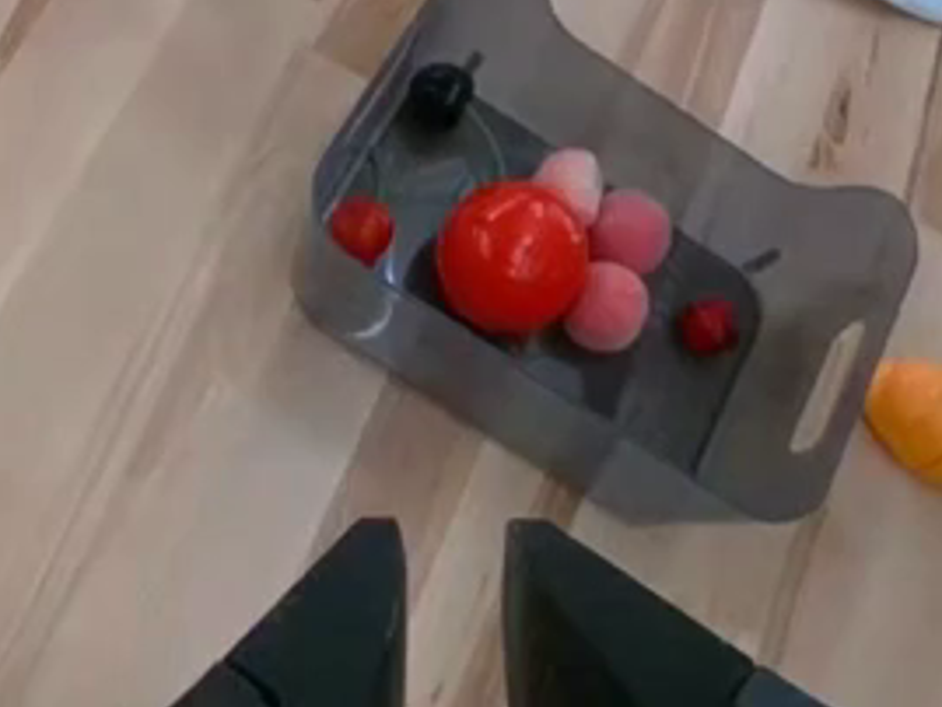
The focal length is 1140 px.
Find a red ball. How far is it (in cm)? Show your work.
Location: (513, 236)
Opposite edges: (435, 259), (586, 259)
Size in the image = 586 - 435 = 151 px
True size ≈ 5.4 cm
Depth = focal length × true size / size in the image = 1140 × 5.4 / 151 = 40.8 cm
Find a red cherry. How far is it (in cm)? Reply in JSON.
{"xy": [705, 320], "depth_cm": 45.1}
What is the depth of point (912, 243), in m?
0.398
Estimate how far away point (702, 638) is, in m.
0.079
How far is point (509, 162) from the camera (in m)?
0.462
